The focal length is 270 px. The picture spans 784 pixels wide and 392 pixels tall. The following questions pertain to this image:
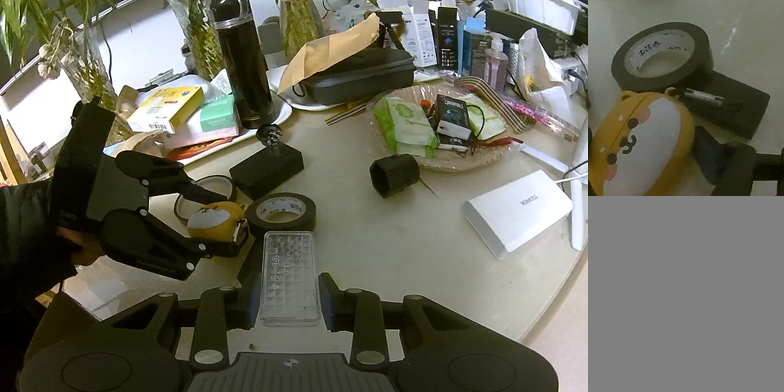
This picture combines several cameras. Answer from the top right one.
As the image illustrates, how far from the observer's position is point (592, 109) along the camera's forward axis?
0.631 ft

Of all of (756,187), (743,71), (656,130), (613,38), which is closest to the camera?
(656,130)

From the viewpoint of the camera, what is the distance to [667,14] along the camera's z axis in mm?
250

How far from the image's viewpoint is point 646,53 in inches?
8.08

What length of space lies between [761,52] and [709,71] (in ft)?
0.21

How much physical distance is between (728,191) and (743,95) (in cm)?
11.4

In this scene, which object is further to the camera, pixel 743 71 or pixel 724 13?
pixel 724 13

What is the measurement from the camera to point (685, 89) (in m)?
0.17

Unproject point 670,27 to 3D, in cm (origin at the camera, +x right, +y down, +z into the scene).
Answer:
(-1.2, -5.5, 20.2)

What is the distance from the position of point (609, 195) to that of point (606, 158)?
1.8cm

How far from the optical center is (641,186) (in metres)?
0.12

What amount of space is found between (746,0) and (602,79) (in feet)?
0.55

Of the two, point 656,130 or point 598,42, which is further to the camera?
point 598,42

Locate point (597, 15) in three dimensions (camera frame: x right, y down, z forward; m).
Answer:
(-0.090, -0.084, 0.251)

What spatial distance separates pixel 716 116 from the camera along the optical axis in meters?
0.17

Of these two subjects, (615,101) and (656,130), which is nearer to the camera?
(656,130)

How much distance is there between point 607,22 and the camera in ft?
0.80

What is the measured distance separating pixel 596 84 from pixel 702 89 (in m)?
0.09

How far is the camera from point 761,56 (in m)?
0.22

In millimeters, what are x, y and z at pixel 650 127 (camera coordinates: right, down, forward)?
(-17, 14, 125)

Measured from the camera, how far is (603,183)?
11.7 centimetres

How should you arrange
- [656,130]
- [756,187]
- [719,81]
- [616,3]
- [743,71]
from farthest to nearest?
1. [616,3]
2. [743,71]
3. [719,81]
4. [756,187]
5. [656,130]

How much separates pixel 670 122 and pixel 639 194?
0.124 feet
